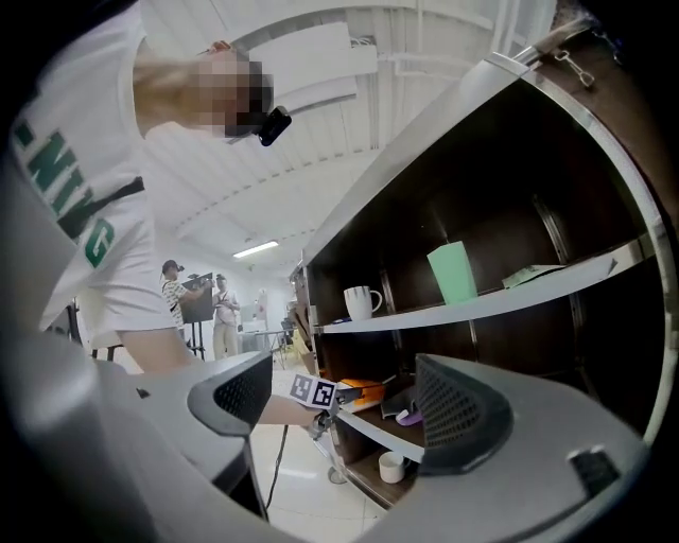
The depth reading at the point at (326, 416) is 31.0 cm.
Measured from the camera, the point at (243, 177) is 197.0 cm away.
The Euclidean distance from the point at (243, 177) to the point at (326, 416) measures 281.6 cm.
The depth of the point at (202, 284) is 204.5 cm.
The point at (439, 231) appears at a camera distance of 49.1 cm.
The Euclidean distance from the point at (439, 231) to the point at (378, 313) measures 45.7 cm.
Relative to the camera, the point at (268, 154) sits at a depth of 173.7 cm.
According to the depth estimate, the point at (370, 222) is 38.4 cm from the camera.
